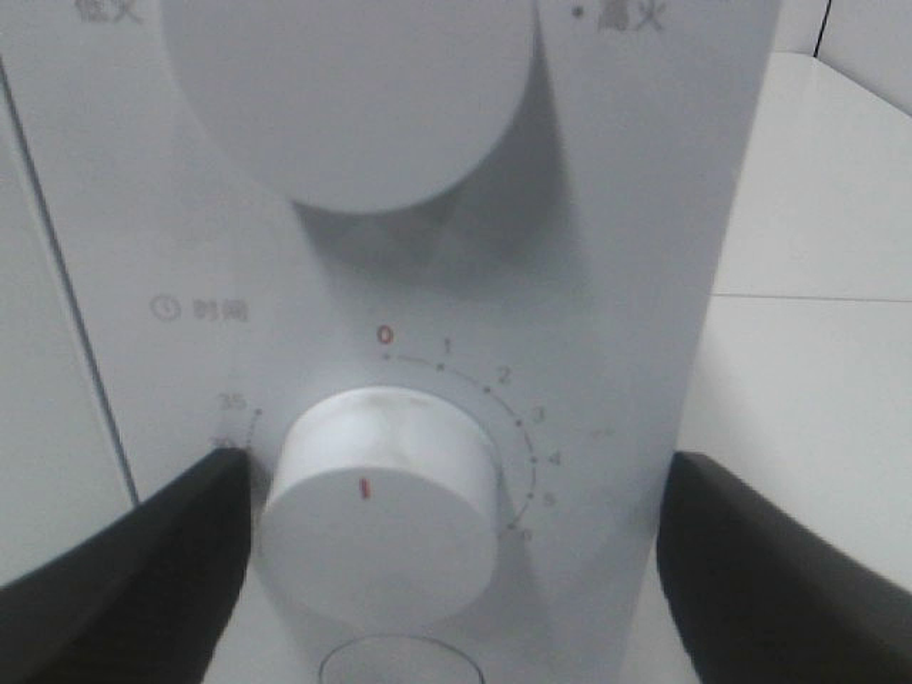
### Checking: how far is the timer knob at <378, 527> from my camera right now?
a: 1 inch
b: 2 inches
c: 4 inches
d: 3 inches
c

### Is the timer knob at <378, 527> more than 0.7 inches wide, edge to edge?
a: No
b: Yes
b

